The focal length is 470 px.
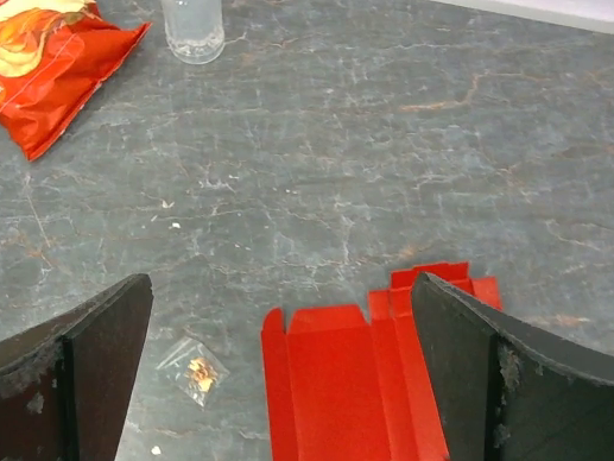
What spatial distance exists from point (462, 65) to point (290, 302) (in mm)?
344

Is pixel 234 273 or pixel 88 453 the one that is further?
pixel 234 273

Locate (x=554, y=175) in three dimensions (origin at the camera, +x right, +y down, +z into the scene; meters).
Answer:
(0.266, -0.060, 0.510)

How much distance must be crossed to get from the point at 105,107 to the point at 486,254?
1.402ft

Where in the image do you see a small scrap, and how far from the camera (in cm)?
(196, 372), 41.0 cm

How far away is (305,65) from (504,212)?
269 mm

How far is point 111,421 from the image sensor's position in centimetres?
11.4

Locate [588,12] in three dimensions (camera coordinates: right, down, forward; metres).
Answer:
(0.352, -0.273, 0.590)

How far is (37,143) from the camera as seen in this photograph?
458 mm

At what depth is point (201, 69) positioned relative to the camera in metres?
0.515

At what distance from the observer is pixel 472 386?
0.107 m

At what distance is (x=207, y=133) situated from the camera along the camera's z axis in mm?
489

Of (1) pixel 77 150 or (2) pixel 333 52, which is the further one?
(2) pixel 333 52

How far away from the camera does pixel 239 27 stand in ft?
1.767

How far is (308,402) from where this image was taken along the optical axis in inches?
16.02

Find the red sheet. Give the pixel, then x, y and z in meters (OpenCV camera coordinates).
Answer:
(342, 399), at (0.031, 0.149, 0.411)

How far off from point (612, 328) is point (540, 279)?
79mm

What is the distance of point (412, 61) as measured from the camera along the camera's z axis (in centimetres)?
54.4
